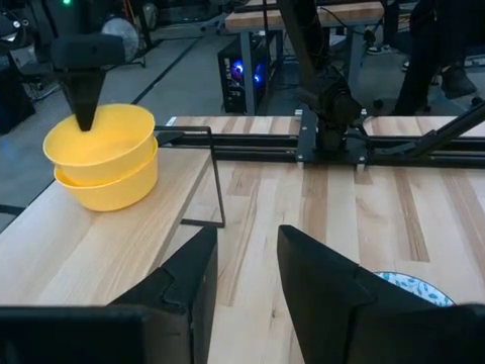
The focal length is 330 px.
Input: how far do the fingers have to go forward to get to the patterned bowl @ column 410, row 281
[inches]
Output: 7.9 inches
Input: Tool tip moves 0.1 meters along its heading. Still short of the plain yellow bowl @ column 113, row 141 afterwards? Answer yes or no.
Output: yes
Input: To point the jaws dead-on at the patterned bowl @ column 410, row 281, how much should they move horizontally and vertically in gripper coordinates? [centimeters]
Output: 19.7 centimeters right, then 16.4 centimeters down
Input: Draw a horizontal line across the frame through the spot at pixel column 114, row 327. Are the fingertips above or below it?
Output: above
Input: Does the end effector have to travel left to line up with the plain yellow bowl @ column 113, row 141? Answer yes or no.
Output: yes
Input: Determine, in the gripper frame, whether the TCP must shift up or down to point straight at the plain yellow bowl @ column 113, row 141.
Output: down
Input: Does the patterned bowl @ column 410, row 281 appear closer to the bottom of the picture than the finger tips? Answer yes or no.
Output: yes
